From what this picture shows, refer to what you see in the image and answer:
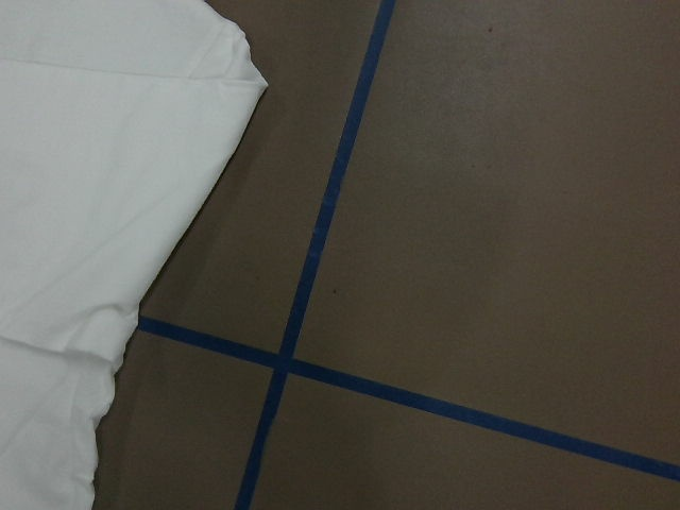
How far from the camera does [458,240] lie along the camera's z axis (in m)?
0.34

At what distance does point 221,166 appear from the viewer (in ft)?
1.13

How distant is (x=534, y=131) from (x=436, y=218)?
92 millimetres

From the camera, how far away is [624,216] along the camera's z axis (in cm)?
33.7

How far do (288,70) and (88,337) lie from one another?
0.23 m

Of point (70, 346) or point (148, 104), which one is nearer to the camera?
point (70, 346)

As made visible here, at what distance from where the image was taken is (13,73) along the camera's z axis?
0.35 m

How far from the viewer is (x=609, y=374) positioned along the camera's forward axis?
1.087 feet

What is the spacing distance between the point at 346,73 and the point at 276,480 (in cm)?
28.6

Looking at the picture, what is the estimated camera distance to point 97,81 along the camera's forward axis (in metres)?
0.35

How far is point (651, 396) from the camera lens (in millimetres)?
330

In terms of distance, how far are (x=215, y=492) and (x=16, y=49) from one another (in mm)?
347

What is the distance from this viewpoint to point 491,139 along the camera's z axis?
13.50 inches

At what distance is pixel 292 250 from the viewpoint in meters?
0.34

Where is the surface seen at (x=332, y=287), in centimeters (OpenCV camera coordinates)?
(-0.6, 2.4, 34.0)

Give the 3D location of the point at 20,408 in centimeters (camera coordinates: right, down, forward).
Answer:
(-21.8, 10.6, 33.3)

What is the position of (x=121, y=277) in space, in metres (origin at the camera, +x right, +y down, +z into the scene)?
(-0.149, 0.017, 0.334)

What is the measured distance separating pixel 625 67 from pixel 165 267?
0.35 meters

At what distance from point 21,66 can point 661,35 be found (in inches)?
18.04
